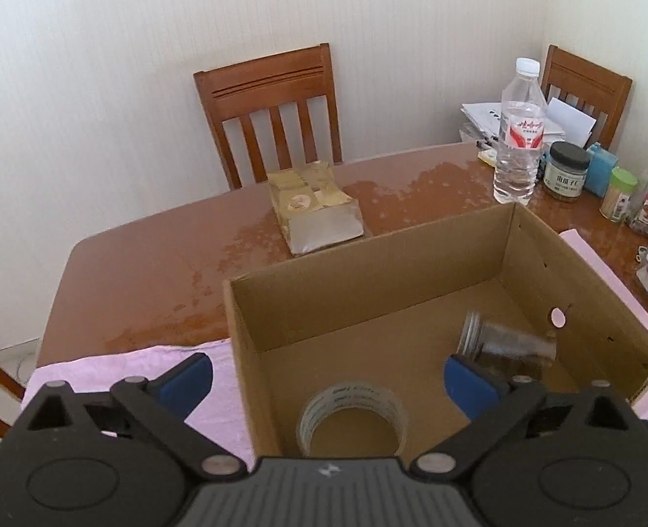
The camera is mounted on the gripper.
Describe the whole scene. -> A black gripper with blue fingertips is held over an open cardboard box containing a roll of tape and a clear container. The box sits on a brown table partly covered by a pink cloth, with a gold packet, a clear bottle and several small containers nearby. Wooden chairs stand behind the table against a pale wall.
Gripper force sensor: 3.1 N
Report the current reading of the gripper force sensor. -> The gripper force sensor reads 3.1 N.
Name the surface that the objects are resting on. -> A brown wooden table.
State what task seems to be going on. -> The gripper seems to be putting items into a box or taking them out of it.
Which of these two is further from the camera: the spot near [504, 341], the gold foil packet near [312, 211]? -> the gold foil packet
